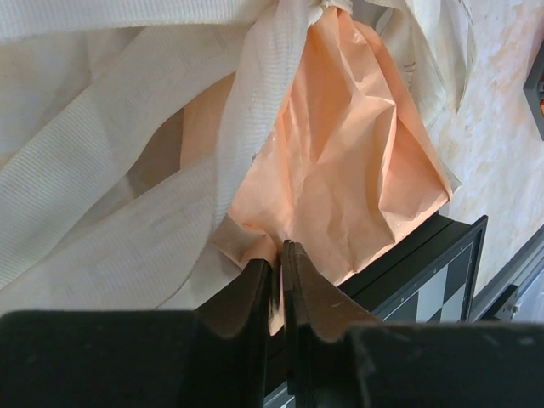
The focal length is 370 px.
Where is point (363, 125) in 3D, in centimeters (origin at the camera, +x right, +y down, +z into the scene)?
(3.3, -2.8, 13.1)

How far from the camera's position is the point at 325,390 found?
5.5 centimetres

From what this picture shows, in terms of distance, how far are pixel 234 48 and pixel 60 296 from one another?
9.6 cm

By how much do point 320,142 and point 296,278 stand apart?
5.5 centimetres

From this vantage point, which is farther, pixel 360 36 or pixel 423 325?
pixel 360 36

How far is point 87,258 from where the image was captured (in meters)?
0.12

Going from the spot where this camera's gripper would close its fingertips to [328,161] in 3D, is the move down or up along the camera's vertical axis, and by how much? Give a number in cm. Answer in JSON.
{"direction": "up", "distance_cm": 3.6}

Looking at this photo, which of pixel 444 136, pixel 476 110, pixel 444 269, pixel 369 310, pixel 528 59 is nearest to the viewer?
pixel 369 310

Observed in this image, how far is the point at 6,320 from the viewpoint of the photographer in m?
0.04

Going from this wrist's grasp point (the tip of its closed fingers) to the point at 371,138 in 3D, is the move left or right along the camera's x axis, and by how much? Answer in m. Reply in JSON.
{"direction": "right", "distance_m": 0.033}

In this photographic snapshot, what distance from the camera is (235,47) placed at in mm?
116

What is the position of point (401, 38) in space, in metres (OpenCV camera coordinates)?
(0.062, -0.079, 0.173)

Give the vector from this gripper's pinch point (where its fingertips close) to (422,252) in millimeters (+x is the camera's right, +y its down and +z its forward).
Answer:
(90, 11, 76)

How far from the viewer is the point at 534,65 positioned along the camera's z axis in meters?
0.34

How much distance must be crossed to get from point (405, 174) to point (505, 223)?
1.178 ft

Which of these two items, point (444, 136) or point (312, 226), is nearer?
point (312, 226)

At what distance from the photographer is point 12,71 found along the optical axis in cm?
9.8

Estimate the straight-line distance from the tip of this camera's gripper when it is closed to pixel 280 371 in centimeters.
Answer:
5.5

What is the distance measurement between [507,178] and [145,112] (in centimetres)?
38.8

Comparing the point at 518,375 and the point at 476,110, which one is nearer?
the point at 518,375

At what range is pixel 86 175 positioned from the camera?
11.2 cm

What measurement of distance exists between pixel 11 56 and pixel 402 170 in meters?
0.13

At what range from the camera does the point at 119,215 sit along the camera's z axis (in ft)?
0.39

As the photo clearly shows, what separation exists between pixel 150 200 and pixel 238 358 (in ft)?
0.24

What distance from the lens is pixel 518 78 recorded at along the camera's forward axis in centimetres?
32.5

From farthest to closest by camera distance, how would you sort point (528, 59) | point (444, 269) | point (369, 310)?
point (528, 59) → point (444, 269) → point (369, 310)

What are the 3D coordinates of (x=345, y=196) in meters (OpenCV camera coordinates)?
(0.028, -0.003, 0.140)
